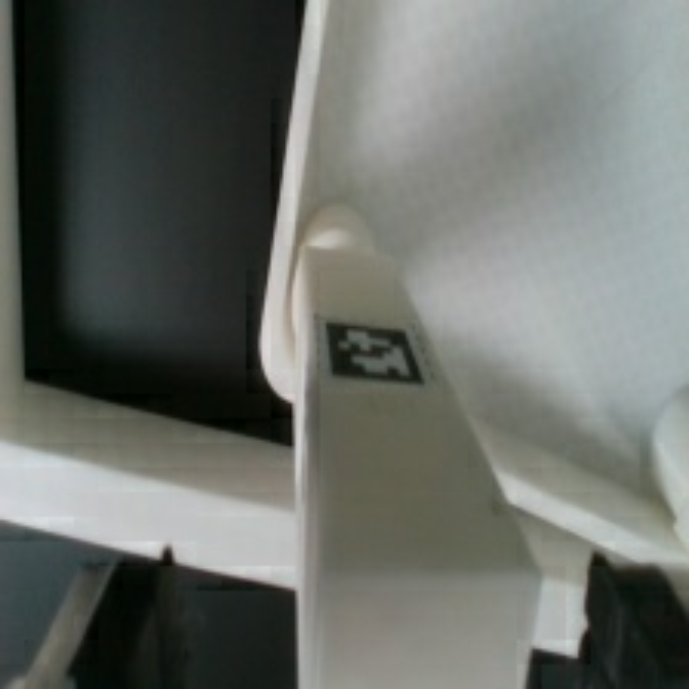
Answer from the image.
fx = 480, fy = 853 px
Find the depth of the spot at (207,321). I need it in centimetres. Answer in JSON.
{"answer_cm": 20.8}
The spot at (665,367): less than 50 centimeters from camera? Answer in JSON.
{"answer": true}
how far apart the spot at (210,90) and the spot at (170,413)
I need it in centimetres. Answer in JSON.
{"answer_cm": 8.1}
